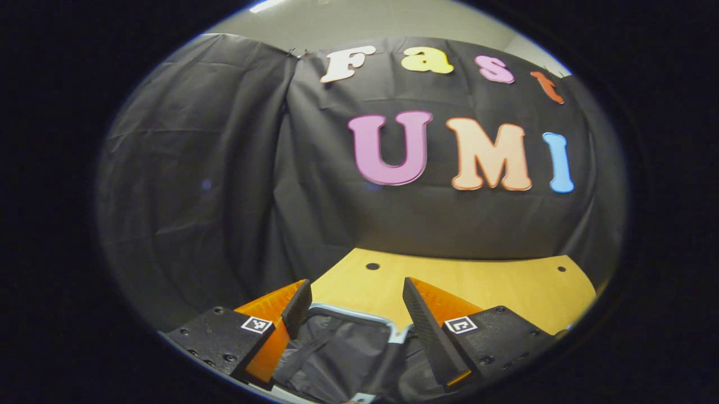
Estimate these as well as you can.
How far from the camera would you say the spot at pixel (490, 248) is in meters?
0.558m.
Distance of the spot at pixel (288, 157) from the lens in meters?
0.764m.
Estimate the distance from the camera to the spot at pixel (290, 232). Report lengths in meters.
0.801m.
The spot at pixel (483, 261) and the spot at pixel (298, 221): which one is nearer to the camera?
The spot at pixel (483, 261).
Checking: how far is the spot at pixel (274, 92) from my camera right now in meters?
0.639m.
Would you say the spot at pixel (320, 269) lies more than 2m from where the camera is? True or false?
False.
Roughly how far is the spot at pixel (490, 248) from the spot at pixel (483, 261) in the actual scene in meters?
0.063m.
